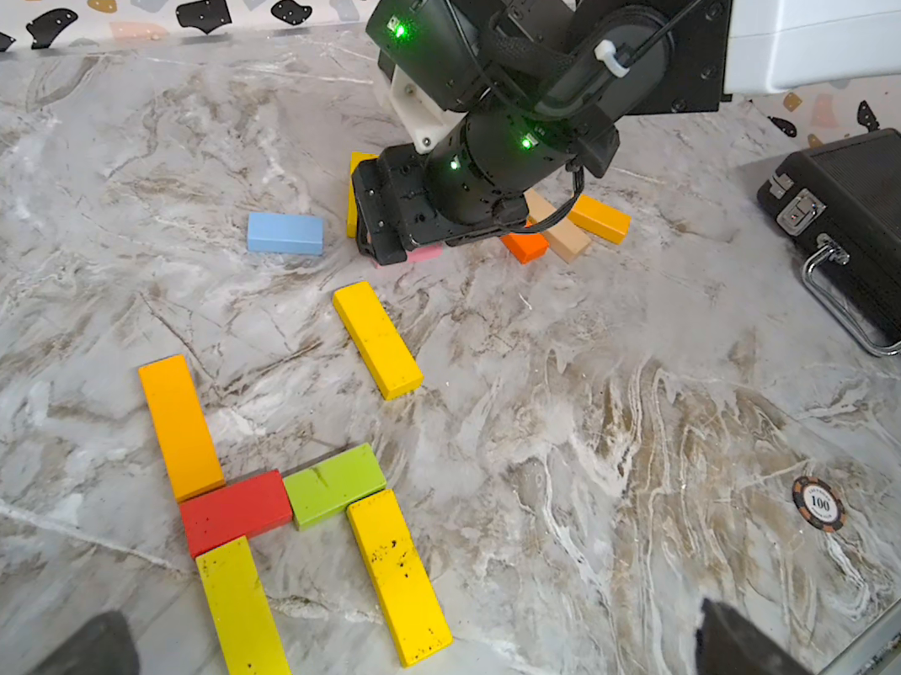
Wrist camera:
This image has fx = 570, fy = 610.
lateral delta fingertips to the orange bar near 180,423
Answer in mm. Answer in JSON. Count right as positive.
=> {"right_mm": -147}
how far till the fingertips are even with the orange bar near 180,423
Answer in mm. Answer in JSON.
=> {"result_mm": 229}
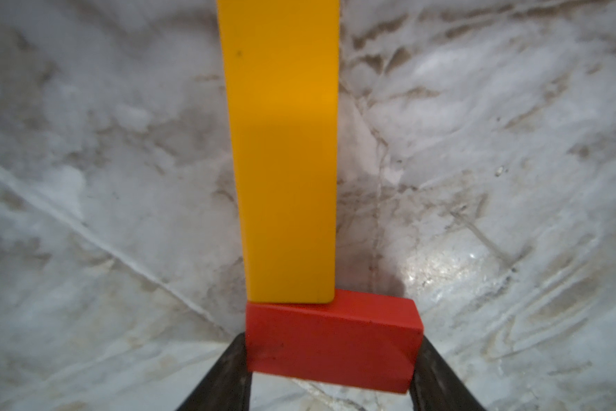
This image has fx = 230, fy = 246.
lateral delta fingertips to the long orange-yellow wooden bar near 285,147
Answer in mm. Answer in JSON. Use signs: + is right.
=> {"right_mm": -12}
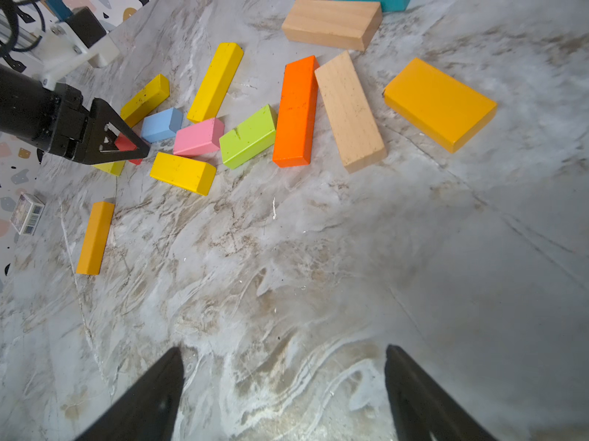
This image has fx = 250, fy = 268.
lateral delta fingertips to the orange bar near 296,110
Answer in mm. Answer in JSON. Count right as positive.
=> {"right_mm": 7}
